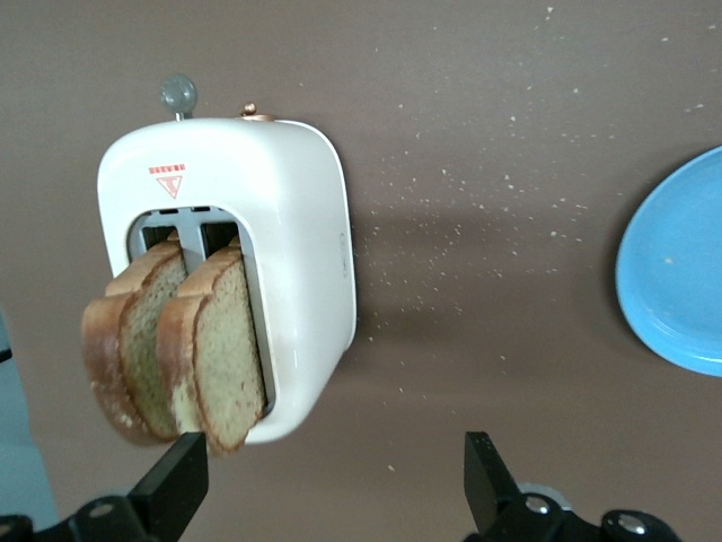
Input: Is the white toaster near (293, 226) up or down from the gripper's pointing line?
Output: up
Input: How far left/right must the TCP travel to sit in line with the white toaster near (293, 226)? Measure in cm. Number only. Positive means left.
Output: 3.4
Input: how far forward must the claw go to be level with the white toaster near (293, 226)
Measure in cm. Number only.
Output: 11.5
